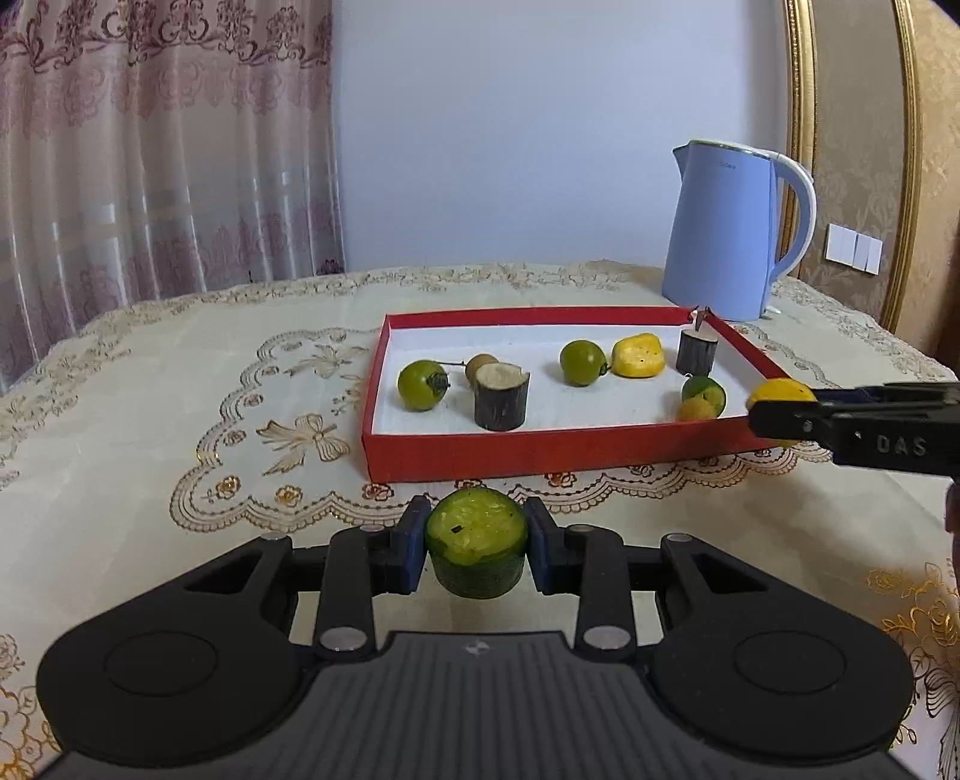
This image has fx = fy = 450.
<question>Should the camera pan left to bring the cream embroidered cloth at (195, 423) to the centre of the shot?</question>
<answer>Yes</answer>
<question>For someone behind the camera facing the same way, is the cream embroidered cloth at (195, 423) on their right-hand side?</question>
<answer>No</answer>
